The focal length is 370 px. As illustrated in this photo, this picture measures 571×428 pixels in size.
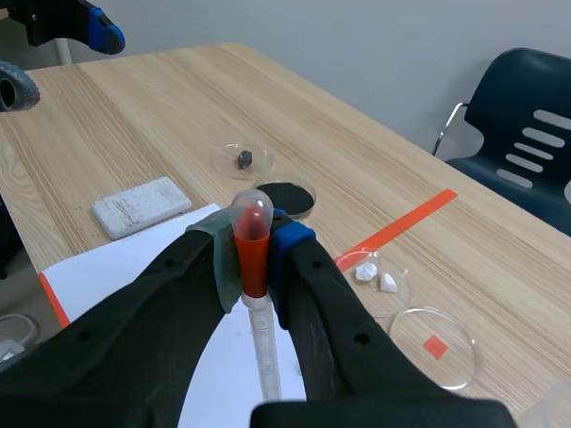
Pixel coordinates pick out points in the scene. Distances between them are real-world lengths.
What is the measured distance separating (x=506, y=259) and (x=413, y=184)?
0.173 meters

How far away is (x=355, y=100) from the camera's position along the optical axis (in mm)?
1288

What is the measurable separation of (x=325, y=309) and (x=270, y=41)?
1.271 meters

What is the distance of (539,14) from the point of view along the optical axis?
974 mm

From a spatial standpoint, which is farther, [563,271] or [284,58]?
[284,58]

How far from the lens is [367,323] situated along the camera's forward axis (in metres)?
0.066

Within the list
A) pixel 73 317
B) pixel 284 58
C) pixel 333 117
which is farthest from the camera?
pixel 284 58

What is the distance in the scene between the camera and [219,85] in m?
0.754

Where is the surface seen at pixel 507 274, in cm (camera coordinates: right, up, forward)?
(28.4, -7.8, 46.4)

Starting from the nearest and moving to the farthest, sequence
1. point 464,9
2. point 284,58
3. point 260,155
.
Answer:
point 260,155
point 464,9
point 284,58

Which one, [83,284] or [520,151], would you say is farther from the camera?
[520,151]

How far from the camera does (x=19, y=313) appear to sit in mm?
1028

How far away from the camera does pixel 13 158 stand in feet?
1.688

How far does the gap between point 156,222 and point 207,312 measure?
0.381 metres

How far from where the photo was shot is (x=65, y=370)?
0.052 metres

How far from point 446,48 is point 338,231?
906mm

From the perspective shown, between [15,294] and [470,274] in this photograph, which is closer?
[470,274]

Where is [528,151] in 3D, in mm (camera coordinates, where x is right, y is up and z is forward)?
(729, 189, 1087)

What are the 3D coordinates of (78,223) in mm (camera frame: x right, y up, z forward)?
(-248, -12, 442)

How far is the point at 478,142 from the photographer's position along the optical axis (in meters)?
1.236

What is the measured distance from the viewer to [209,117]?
658 mm

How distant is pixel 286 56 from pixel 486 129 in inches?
26.65

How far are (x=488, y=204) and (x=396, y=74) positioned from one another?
0.757 meters
